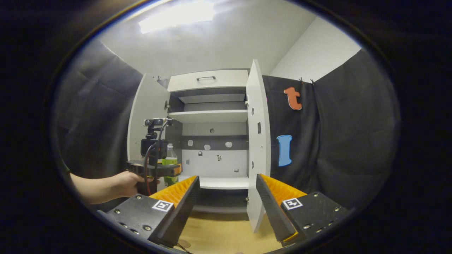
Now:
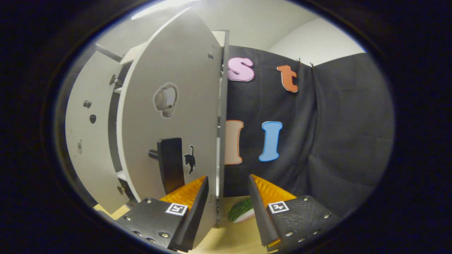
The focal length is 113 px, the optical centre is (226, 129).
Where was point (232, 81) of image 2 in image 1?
hidden
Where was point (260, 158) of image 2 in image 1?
[278, 164]
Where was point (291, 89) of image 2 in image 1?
[296, 107]
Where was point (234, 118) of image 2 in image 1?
hidden
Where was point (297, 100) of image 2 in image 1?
[302, 116]
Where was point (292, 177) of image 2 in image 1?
[305, 178]
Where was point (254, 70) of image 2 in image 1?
[267, 96]
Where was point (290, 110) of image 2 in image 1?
[297, 124]
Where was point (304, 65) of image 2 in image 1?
[305, 83]
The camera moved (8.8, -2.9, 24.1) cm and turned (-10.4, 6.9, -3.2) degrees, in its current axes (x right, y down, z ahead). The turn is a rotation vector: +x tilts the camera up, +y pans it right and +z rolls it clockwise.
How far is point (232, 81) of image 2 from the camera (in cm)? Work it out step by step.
Match in image 1: hidden, so can't triangulate
Estimated depth ≈ 65.8 cm
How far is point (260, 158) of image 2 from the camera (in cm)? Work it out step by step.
Match in image 1: (278, 164)
Lens distortion: too large to triangulate
Estimated depth ≈ 72.0 cm
